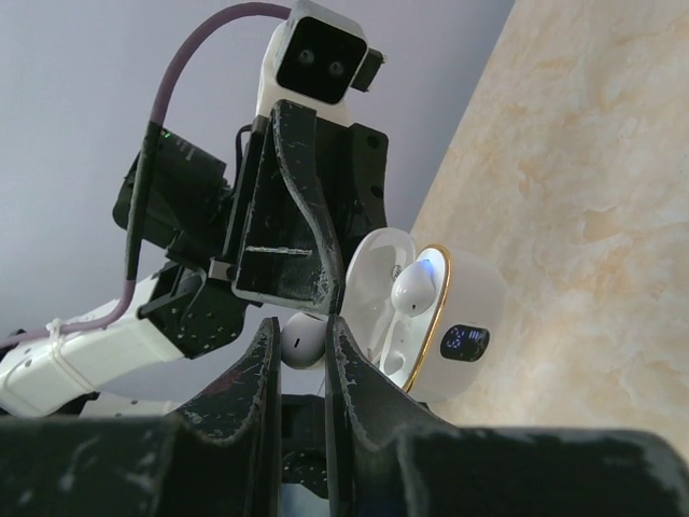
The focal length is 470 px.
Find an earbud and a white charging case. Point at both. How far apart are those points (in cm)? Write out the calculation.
Earbud: pixel (413, 284), depth ≈ 14.7 cm
White charging case: pixel (426, 349), depth ≈ 14.4 cm
Gap across the image ≈ 2.0 cm
Depth gap = 14.7 - 14.4 = 0.3 cm
Total distance = √(gap across the image² + depth gap²) = √(2.0² + 0.3²) = 2.0 cm
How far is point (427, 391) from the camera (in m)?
0.151
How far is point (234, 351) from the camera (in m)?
0.786
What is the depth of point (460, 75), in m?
0.681
